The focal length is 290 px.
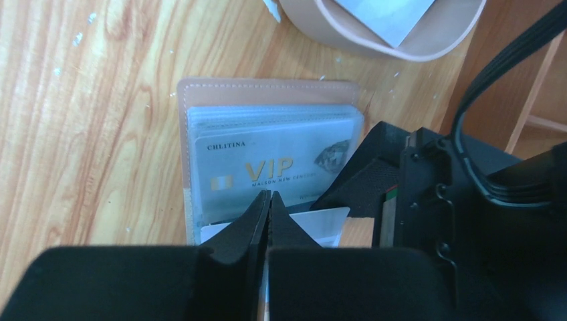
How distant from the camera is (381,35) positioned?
0.160m

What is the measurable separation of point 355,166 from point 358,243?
0.102m

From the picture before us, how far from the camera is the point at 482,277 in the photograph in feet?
0.289

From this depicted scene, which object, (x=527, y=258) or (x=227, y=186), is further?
(x=227, y=186)

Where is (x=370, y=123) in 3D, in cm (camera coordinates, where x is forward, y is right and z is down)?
(19.1, 5.9, -2.4)

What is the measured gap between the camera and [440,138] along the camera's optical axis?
0.112 m

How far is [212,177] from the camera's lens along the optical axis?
134 millimetres

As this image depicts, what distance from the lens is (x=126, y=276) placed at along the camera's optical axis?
0.102 ft

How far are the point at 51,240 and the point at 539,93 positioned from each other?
1.161 feet

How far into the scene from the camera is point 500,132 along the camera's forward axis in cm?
17.7

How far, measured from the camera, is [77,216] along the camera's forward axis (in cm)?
14.4

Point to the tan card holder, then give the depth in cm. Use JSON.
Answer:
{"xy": [268, 90], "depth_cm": 15.9}

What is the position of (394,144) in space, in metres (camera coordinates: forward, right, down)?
(0.132, 0.052, -0.007)

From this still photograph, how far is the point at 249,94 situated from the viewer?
156 millimetres

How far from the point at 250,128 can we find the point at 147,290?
0.337 feet

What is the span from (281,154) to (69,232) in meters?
0.115

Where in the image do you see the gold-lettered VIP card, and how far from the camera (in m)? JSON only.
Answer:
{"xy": [273, 166], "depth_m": 0.145}

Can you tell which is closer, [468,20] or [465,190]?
[465,190]

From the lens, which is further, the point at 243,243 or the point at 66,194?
the point at 66,194
